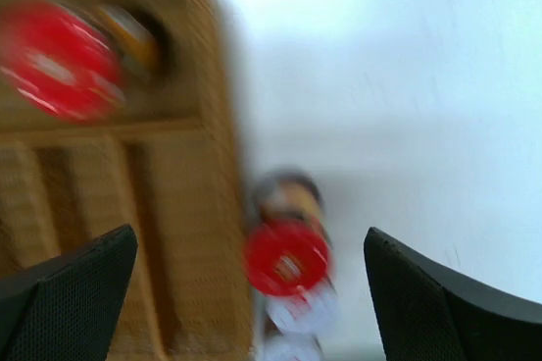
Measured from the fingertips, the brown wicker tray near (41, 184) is 30 centimetres away.
